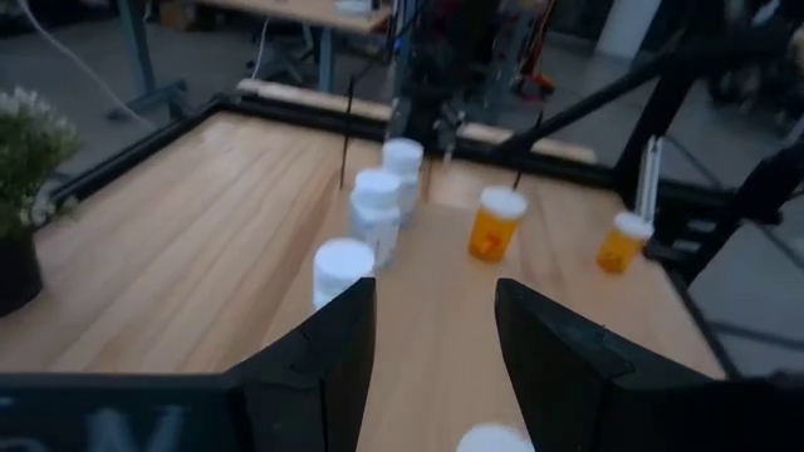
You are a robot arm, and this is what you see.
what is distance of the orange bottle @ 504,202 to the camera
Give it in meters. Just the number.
0.400
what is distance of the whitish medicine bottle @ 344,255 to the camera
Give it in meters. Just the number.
0.272
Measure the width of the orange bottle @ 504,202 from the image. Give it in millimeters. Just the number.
40
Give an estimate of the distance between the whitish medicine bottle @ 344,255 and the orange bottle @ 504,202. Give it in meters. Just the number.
0.193
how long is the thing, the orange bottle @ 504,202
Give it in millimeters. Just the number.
79
